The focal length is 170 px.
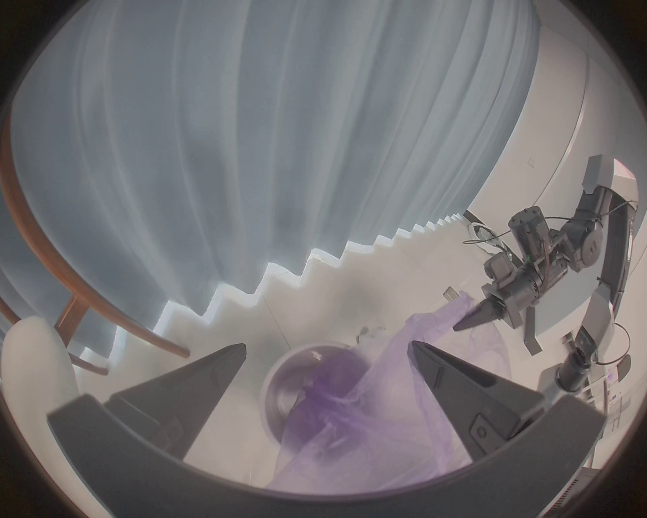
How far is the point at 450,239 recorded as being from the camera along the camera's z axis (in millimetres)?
1234

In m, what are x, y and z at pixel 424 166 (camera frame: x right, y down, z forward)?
(0.451, -0.410, 0.649)

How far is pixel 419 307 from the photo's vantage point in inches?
28.32

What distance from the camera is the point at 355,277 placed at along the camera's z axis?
0.770 m

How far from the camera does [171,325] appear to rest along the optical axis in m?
0.460

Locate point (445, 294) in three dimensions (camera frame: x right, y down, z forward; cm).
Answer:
(66.5, 19.0, 81.3)

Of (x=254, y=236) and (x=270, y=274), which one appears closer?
(x=254, y=236)

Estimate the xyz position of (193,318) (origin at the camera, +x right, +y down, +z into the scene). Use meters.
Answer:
(-0.445, 0.205, 0.502)

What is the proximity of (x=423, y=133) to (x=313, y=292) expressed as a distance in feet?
2.314

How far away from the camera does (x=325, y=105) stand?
26.4 cm

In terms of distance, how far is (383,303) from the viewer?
0.700m

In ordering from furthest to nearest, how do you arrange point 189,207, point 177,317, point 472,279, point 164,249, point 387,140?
1. point 472,279
2. point 177,317
3. point 387,140
4. point 189,207
5. point 164,249

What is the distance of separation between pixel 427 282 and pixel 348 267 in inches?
17.46

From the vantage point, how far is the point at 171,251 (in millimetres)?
309

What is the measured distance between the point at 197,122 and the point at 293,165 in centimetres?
22.9

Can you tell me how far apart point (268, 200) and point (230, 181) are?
193 millimetres

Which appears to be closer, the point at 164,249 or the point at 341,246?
the point at 164,249

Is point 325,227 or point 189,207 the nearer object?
point 189,207

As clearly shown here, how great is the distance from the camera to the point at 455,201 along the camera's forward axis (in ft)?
3.894

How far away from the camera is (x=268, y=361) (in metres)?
0.474

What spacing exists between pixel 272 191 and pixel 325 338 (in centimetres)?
48.7

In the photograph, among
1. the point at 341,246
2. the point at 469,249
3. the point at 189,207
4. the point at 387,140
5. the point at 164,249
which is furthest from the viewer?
the point at 469,249

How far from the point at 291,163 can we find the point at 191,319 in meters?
0.590
